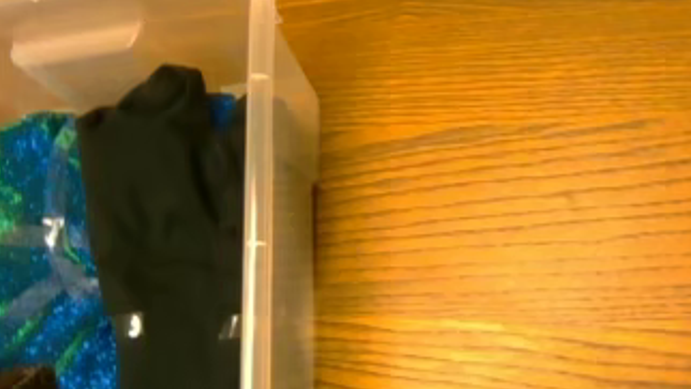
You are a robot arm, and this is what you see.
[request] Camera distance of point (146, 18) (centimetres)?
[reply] That's 40.1 centimetres.
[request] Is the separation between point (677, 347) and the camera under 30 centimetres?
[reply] Nope
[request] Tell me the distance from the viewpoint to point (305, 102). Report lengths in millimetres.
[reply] About 440 millimetres.
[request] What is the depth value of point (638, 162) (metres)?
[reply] 0.403 metres, roughly.
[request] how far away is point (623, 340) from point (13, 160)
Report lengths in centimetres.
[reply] The distance is about 37.8 centimetres.
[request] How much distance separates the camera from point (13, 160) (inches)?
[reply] Its depth is about 17.4 inches.
